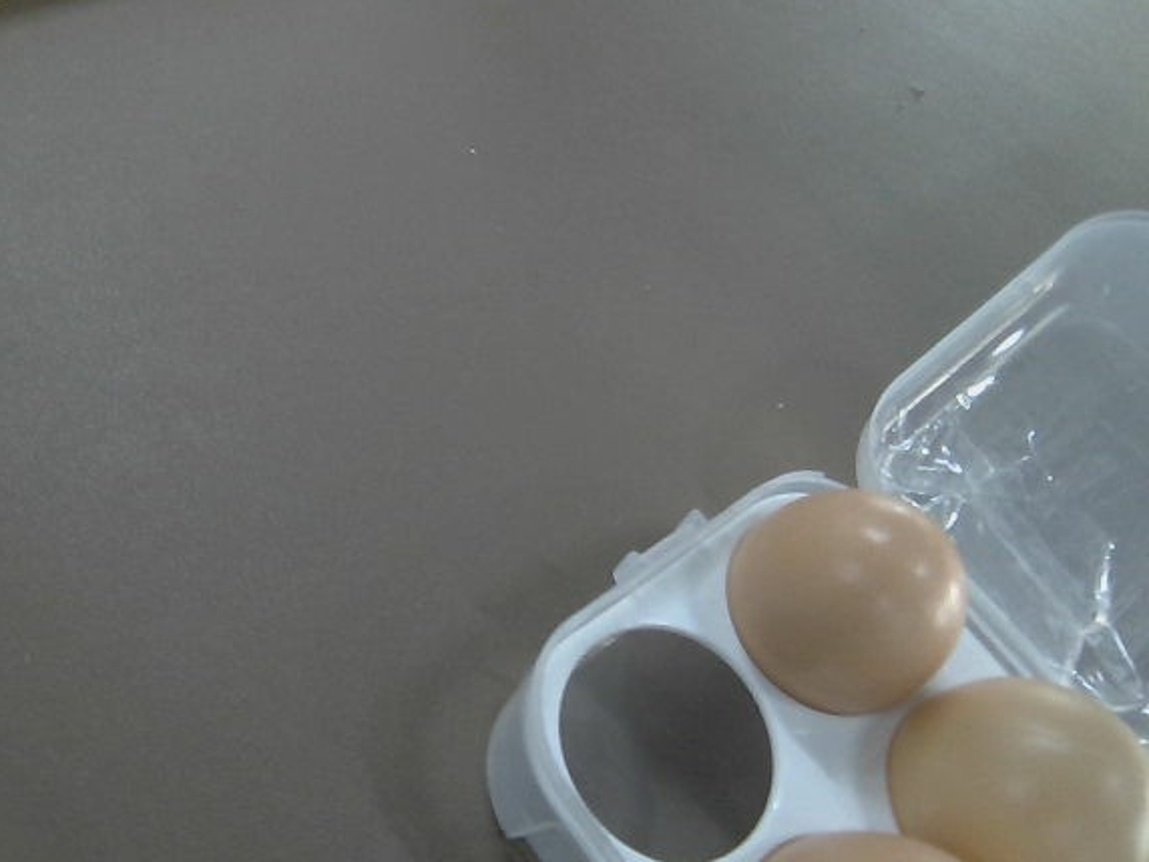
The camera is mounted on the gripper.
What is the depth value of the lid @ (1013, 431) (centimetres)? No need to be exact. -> 28 centimetres
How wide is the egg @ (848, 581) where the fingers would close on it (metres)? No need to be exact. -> 0.04 metres
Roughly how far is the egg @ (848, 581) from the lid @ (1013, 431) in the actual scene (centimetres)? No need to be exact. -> 16 centimetres
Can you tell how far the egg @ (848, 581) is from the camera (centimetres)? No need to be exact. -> 16 centimetres
